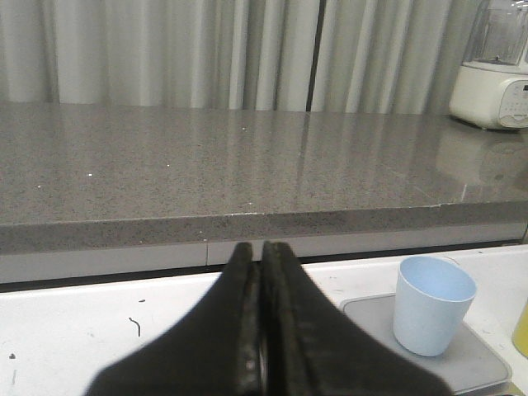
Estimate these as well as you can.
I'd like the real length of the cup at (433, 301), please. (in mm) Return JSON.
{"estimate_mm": 101}
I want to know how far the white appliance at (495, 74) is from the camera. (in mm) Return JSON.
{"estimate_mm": 1112}
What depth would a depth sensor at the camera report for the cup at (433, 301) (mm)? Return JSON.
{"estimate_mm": 386}
